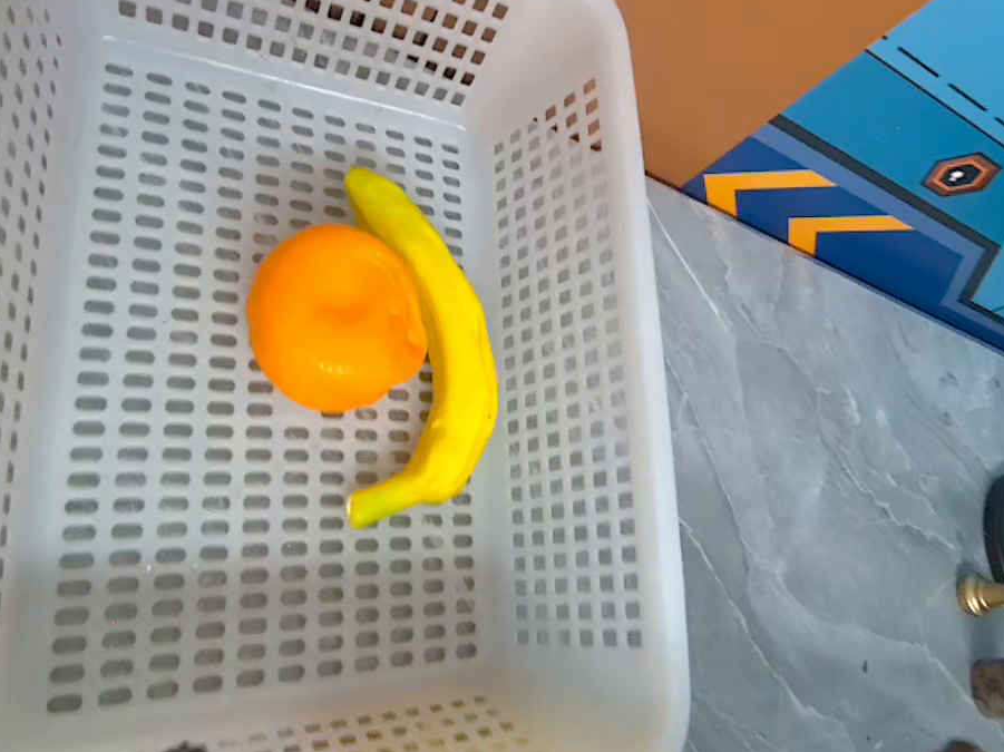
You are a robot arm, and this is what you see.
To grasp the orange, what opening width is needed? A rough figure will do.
7 centimetres.
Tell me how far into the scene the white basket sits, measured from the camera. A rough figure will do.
34 centimetres.
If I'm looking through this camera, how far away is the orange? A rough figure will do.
31 centimetres.
